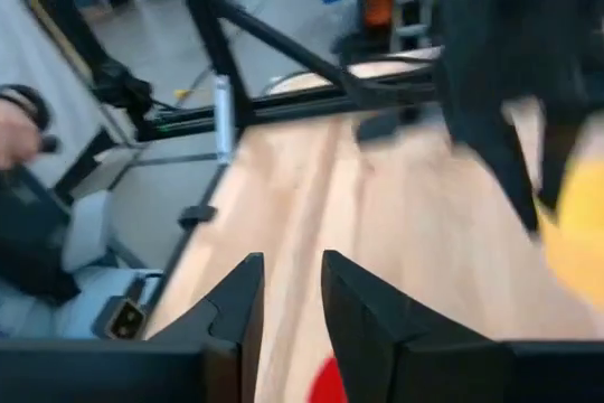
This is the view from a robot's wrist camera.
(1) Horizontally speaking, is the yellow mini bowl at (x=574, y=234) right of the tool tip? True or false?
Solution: True
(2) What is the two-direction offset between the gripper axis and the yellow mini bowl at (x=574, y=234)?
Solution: 16.2cm right, then 2.8cm down
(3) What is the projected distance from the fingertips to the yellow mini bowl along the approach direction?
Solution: Around 8.0cm
